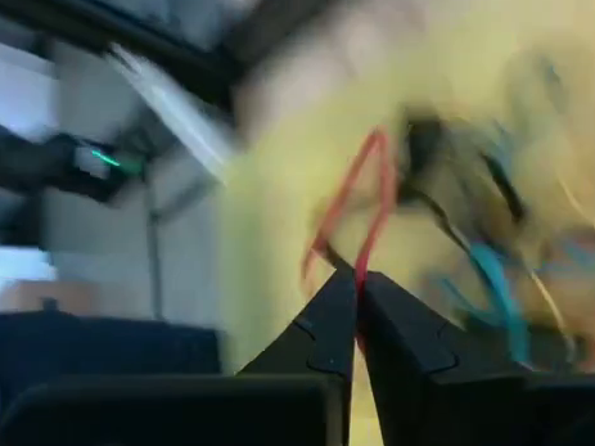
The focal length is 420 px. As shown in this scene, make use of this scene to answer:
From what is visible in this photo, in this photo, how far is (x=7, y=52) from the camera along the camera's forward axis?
9.325ft

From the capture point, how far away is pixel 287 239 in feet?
1.12

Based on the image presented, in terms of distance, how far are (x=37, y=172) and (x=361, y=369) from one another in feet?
1.34

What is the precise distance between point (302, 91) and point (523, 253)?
0.734 ft

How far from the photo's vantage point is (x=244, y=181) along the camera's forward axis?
1.168 ft

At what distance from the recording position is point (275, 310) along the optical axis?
33.1 centimetres

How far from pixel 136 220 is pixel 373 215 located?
7.461ft

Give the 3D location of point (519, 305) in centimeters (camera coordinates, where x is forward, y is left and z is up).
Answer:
(20.9, -11.6, -4.3)

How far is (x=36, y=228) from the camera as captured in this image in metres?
3.33

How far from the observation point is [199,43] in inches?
14.09

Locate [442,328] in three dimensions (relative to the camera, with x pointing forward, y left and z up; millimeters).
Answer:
(71, -25, -18)

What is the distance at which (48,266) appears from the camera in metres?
2.89

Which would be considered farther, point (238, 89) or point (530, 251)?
point (238, 89)

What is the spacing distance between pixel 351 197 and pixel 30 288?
2708mm

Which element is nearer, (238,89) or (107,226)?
(238,89)

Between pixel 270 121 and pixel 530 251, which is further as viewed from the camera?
pixel 270 121

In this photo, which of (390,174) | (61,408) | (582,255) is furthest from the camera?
(390,174)

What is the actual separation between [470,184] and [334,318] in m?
0.19

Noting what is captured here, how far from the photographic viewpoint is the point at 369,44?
308 millimetres

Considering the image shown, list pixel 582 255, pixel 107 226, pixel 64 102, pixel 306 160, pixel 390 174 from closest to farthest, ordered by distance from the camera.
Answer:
pixel 582 255 < pixel 390 174 < pixel 306 160 < pixel 107 226 < pixel 64 102

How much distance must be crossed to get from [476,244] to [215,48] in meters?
0.28

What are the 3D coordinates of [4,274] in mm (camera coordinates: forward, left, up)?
(2628, 1773, -312)

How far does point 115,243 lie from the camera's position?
251.4 cm
